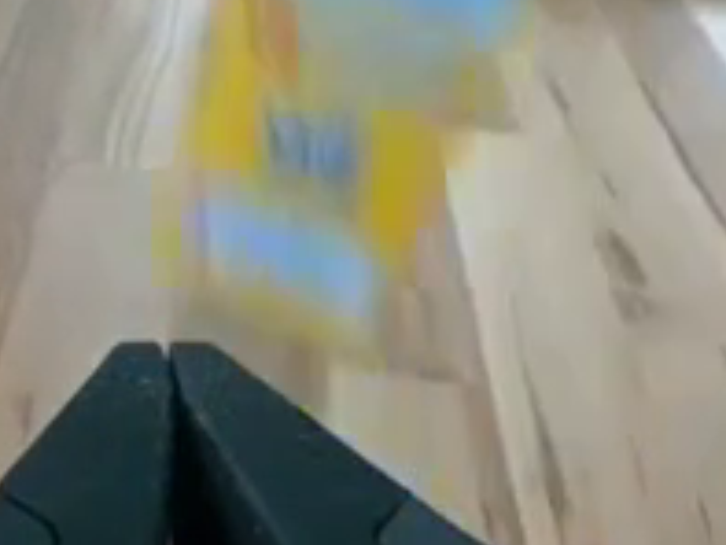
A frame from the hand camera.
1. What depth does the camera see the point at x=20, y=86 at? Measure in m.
Roughly 0.423 m.
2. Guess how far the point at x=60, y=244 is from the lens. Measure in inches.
13.8 in.
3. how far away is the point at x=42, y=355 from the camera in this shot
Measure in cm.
Around 31.0 cm.
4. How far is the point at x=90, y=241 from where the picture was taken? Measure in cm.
Its depth is about 35.6 cm.
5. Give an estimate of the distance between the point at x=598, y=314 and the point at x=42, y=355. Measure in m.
Around 0.165 m.
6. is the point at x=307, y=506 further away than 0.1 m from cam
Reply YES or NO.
NO
